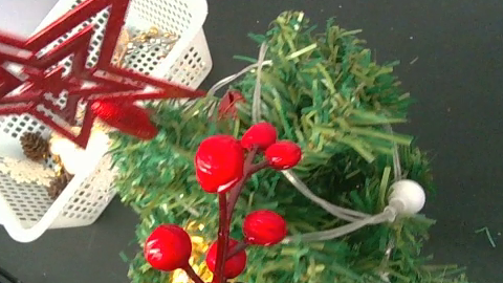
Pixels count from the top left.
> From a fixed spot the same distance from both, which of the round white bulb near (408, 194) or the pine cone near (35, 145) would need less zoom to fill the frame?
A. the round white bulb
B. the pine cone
B
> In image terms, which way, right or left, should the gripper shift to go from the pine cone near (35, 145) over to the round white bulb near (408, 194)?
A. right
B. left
A
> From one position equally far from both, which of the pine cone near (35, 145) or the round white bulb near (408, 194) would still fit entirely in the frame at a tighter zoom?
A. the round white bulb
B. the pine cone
A
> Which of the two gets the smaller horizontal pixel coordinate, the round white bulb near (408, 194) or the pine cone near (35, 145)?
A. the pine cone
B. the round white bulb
A
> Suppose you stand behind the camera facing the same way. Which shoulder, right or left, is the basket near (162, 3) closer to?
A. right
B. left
B
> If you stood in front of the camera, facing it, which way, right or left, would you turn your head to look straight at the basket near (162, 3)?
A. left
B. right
B
